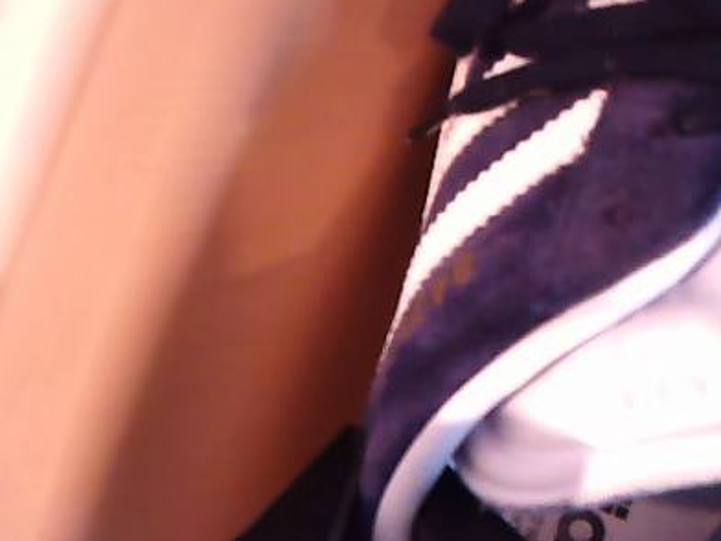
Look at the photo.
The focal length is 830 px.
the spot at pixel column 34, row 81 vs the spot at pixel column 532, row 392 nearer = spot at pixel column 532, row 392
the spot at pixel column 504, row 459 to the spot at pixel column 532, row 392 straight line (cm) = 0.8
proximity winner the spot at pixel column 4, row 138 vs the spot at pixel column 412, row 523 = spot at pixel column 412, row 523
